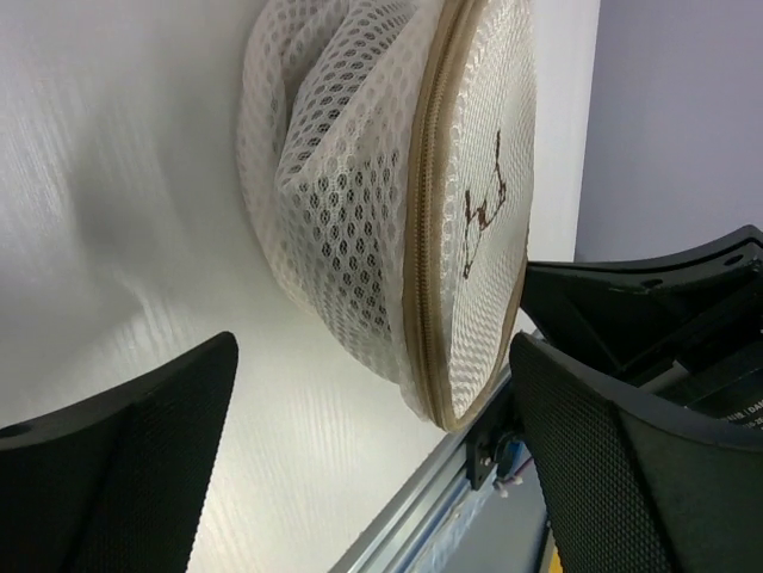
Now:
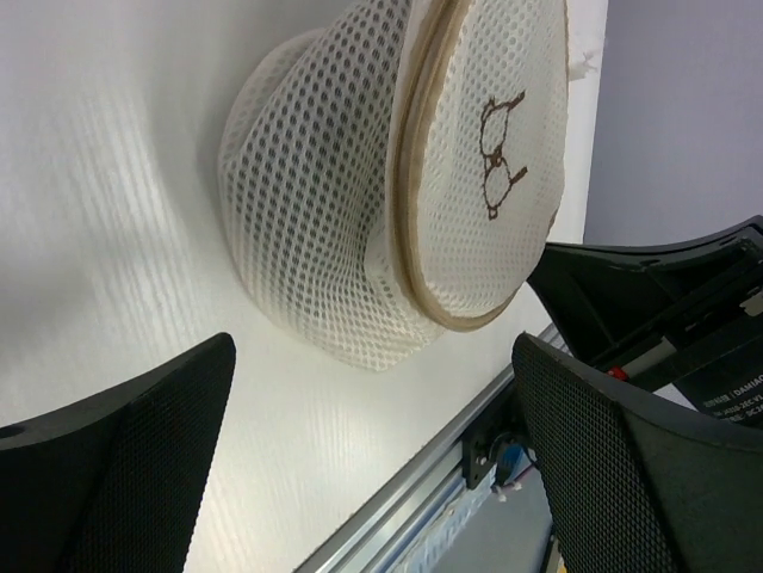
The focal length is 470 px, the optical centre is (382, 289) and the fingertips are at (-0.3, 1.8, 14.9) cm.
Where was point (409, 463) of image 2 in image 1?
[416, 471]
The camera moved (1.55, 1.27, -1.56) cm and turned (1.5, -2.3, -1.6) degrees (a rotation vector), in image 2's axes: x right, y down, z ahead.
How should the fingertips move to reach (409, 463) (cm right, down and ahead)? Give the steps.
In image 1: (416, 471)
Lens distortion: small
Corrected for the turn = (416, 471) rotated by (-1.5, 2.3, 1.6) degrees = (430, 487)
Disparity in y = 487 − 463 = 24 px
Pixels from centre = 487 − 289 = 198 px
Depth = (focal length × move down − pixels from centre × move ahead) / disparity = (470 × 1.27 − 198 × (-1.56)) / 24 = (596.9 − (-308.88)) / 24 = 905.78 / 24 = 37.7 cm
Right of the camera = (x − centre x) × depth / focal length = (409 − 382) × 37.7 / 470 = 2.2 cm
Down from the camera = (y − centre y) × depth / focal length = (463 − 289) × 37.7 / 470 = 14.0 cm
Offset = (right, down, depth) − fingertips = (2.2, 14.0, 37.7) − (-0.3, 1.8, 14.9) = (2.5, 12.2, 22.8) cm
Is that point where the fingertips would close? no
